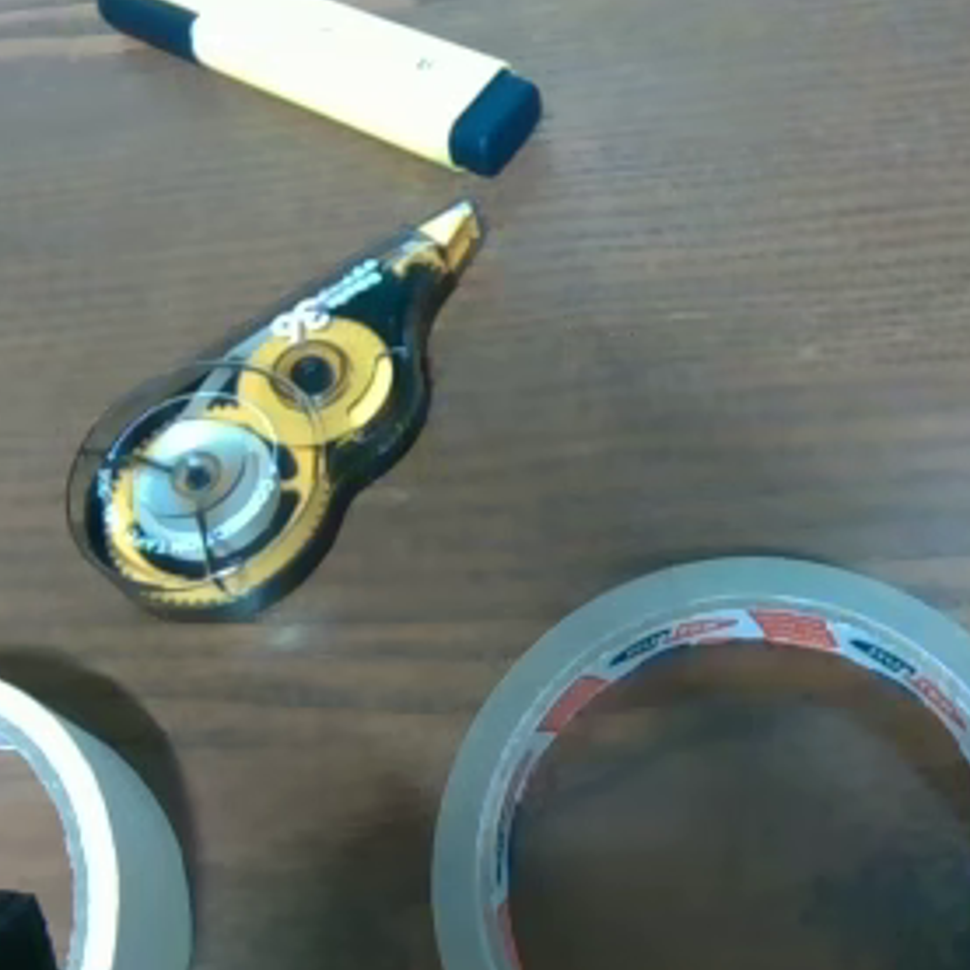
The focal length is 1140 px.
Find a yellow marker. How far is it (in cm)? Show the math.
Position in the image: (386, 78)
Opposite edges: (296, 103), (332, 4)
Span in the image = sqrt((332 - 296)**2 + (103 - 4)**2) = 105 px
True span ~ 2.4 cm
Distance = focal length * true span / span in the image = 1140 * 2.4 / 105 = 26.1 cm
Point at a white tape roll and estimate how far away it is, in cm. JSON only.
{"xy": [744, 600], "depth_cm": 18.0}
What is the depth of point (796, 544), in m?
0.196
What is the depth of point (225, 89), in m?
0.266
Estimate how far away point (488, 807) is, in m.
0.171
